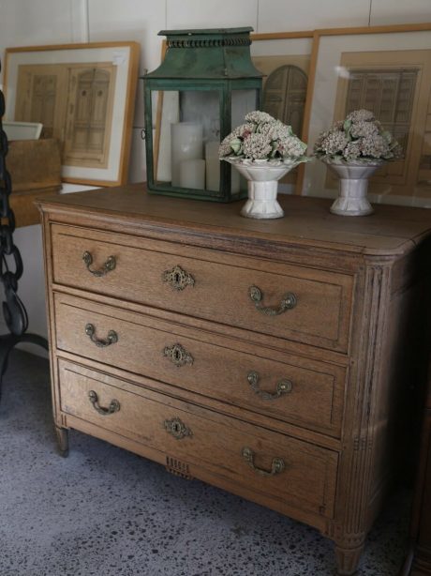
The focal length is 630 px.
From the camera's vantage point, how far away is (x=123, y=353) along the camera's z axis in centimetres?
194

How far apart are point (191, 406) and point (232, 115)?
86 cm

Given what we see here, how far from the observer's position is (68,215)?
6.30ft

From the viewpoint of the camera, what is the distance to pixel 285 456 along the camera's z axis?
1670 millimetres

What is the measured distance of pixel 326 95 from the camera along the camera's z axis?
1970mm

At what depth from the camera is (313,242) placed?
4.74 feet

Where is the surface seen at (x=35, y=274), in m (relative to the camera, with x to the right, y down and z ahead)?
(-0.85, -0.06, 2.99)

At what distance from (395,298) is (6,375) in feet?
6.61

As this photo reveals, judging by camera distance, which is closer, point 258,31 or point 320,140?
point 320,140

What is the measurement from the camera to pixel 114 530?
191cm

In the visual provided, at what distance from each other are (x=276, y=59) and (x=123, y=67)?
661 millimetres

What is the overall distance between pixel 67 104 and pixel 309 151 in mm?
1118

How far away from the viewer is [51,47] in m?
2.61

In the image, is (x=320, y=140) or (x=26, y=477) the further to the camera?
(x=26, y=477)

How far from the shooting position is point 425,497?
1.58 meters

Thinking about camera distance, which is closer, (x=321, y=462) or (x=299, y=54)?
(x=321, y=462)

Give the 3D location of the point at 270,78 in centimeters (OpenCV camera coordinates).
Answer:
(18, -69, 208)

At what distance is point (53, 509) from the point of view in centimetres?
200

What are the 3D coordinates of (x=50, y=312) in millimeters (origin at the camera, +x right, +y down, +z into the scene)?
(-551, 83, 2105)

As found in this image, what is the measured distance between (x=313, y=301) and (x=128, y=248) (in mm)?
590

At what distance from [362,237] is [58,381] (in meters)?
1.21
